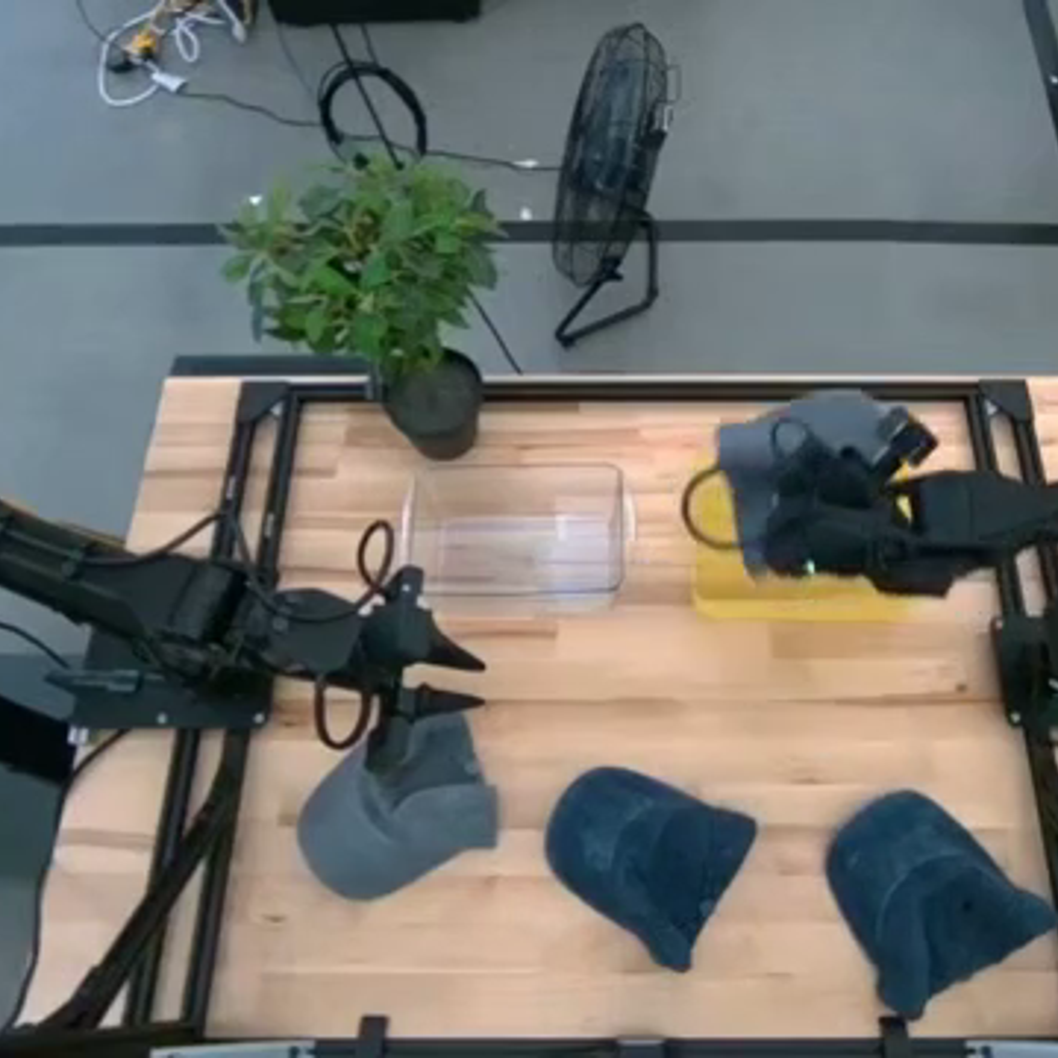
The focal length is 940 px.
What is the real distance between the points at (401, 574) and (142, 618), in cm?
21.4
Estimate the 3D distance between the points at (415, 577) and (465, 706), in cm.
12.4
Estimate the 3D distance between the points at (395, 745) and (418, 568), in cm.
16.7
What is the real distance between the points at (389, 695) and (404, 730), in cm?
4.7
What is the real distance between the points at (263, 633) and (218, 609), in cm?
5.4
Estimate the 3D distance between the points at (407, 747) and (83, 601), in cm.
33.9
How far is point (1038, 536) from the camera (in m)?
0.686
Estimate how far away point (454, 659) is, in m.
0.861
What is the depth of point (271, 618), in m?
0.686
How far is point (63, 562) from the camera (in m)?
0.716
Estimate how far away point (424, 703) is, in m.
0.791
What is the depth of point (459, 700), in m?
0.831
